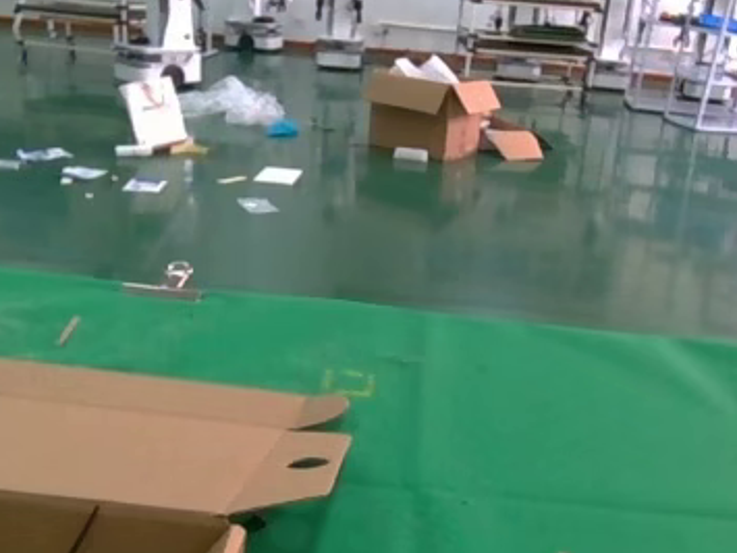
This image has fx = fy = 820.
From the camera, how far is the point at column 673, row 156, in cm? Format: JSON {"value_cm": 461.6}
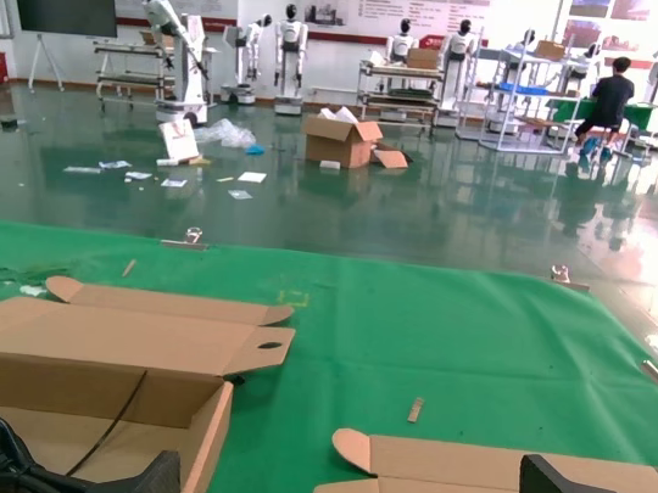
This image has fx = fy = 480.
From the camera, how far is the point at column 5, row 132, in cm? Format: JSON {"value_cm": 413.1}
